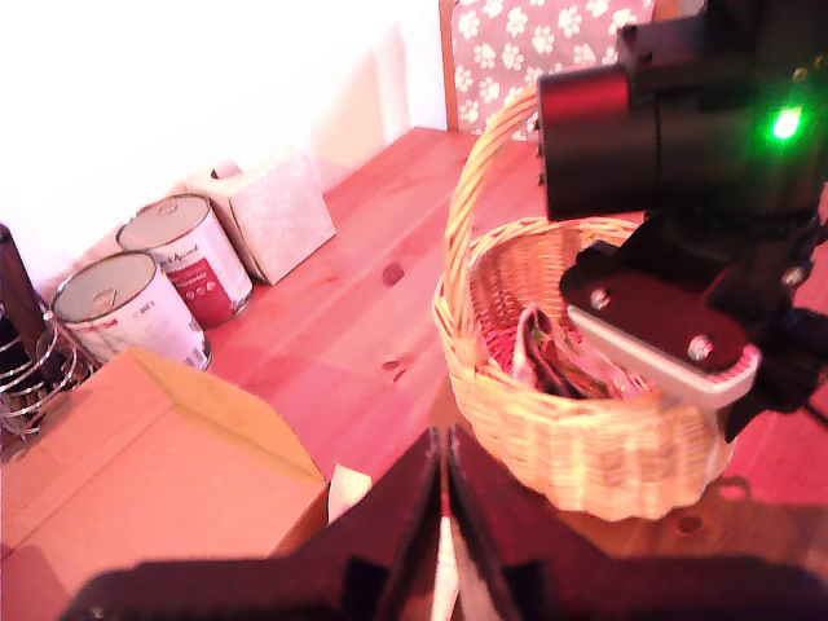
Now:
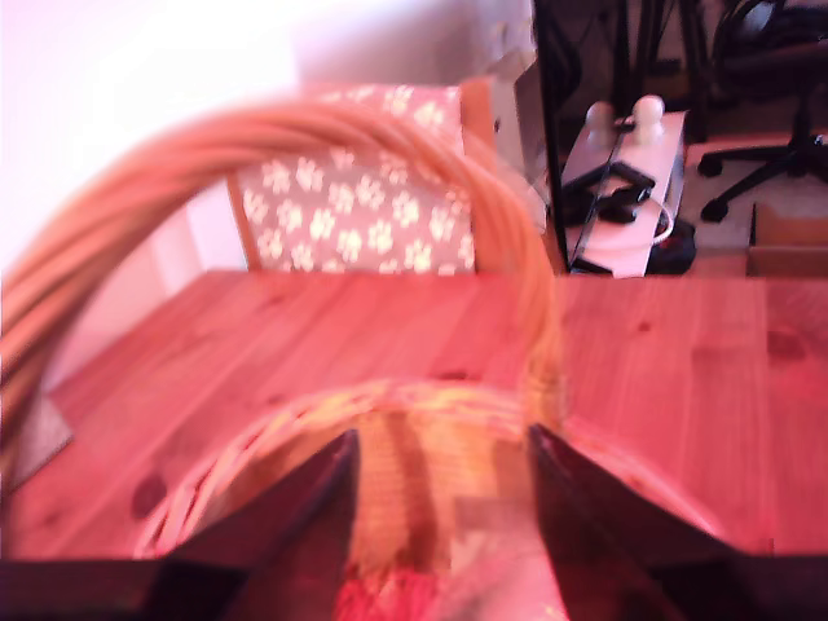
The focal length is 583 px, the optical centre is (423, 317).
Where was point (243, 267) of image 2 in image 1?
[444, 127]
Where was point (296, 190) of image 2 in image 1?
[500, 69]
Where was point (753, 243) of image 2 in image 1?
out of view
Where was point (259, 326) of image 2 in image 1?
[458, 176]
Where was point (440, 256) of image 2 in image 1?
hidden
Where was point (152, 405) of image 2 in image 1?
[386, 221]
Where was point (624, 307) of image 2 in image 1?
hidden
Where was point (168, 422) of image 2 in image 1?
[399, 233]
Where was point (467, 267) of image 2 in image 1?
hidden
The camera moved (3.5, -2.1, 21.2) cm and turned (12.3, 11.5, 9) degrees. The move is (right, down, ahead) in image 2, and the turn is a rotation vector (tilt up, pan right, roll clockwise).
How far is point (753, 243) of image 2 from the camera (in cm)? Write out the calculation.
Match in image 1: out of view, so can't triangulate
Depth: about 153.5 cm
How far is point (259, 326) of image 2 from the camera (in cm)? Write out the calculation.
Match in image 1: (458, 176)
Lens distortion: small
Without the rotation = (458, 176) rotated by (-12.3, -11.5, -9) degrees = (329, 308)
Parallax in x = 329 - 259 = 70 px
Pixels from centre = 329 - 423 = -94 px
Depth = (focal length * move right - pixels from centre * move ahead) / parallax = (583 * 3.5 - (-94) * 21.2) / 70 = (2040.5 - (-1992.8)) / 70 = 4033.3 / 70 = 57.6 cm
